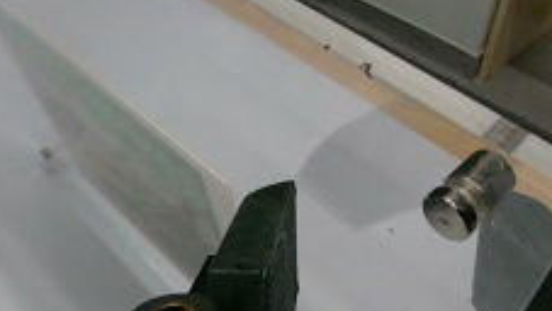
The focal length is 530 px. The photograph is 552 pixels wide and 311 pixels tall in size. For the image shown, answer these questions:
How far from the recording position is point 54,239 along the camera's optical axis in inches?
13.91

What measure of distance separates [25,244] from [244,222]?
30.8 cm

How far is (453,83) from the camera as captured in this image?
149.0 cm

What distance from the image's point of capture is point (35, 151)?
414mm

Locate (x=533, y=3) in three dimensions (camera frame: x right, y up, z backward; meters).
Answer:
(0.739, 0.438, -1.458)

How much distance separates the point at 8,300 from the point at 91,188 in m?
0.091

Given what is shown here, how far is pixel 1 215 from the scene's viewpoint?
1.210 feet

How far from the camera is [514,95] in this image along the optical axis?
4.723 ft

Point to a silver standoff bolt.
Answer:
(465, 195)

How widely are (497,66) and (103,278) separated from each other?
1.441 meters

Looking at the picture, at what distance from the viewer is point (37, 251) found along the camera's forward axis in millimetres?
346

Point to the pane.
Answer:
[417, 263]

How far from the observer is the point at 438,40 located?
1.536m

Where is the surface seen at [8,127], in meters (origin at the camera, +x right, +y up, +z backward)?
(-0.201, 0.020, -0.435)

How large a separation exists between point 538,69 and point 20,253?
1552mm

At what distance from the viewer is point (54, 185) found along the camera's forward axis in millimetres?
388
